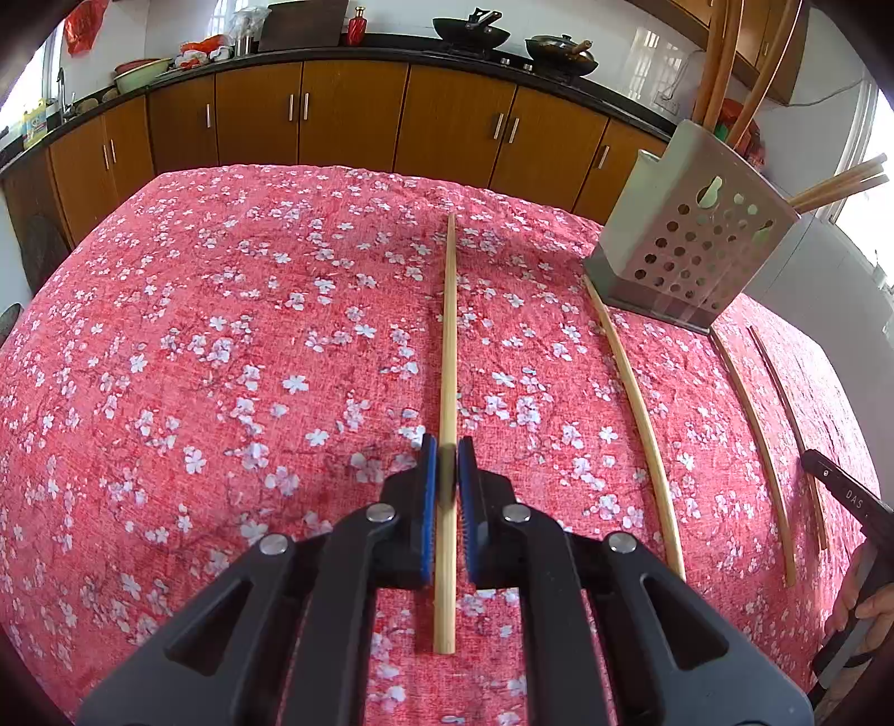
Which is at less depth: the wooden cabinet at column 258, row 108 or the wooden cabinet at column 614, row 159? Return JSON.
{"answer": "wooden cabinet at column 258, row 108"}
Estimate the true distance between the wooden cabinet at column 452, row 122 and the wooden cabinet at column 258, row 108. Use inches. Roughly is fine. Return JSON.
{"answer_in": 30}
